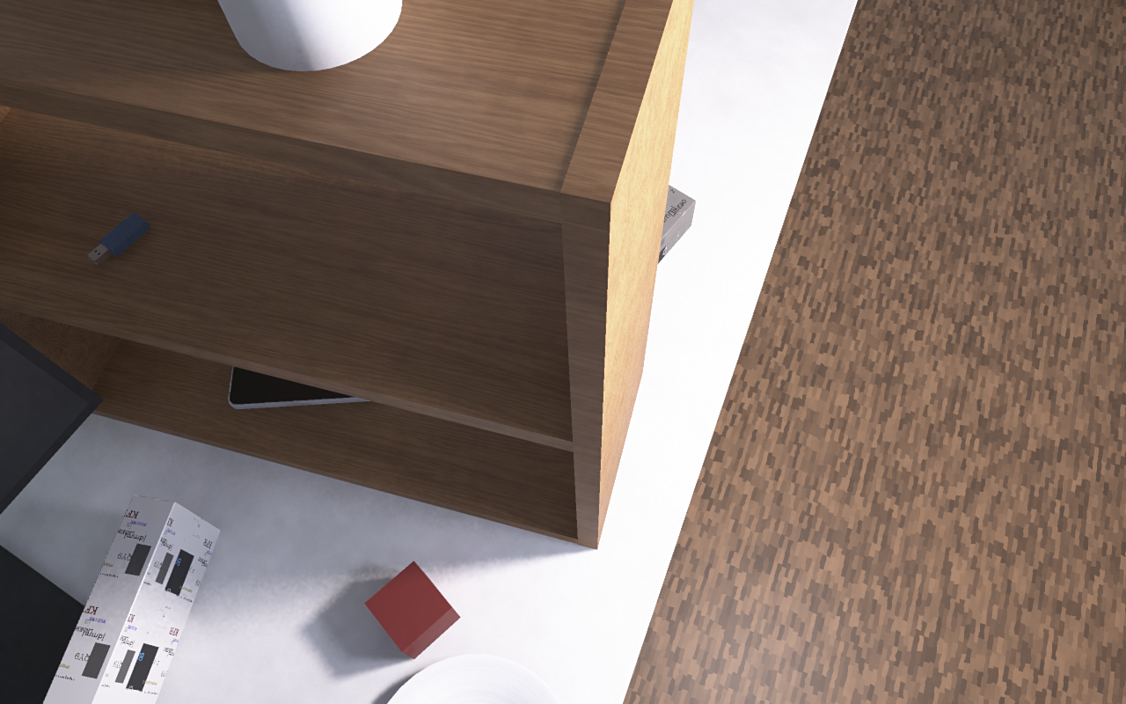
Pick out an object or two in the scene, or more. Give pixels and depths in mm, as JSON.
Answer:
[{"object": "plug", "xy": [120, 238], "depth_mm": 550}]

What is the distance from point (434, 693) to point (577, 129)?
0.52 m

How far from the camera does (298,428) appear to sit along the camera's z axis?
75.2 centimetres

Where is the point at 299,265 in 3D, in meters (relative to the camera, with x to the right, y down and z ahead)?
(-0.179, -0.059, 0.548)

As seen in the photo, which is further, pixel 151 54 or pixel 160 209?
pixel 160 209

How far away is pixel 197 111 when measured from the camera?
293 millimetres

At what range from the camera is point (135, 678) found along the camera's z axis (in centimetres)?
63.1

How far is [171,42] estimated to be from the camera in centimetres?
31.0

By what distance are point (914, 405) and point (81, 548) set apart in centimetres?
145.1

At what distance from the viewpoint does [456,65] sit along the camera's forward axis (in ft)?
0.98

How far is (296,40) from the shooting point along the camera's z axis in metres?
0.29

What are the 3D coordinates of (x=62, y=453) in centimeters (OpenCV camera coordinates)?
(-47.4, 9.6, 76.6)

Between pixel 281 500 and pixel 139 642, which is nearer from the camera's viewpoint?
pixel 139 642

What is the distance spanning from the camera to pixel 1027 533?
1.50 metres

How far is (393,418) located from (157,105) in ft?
1.58

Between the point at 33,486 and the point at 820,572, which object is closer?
the point at 33,486

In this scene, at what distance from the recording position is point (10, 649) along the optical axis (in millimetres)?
678

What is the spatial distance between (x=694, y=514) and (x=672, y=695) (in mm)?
323
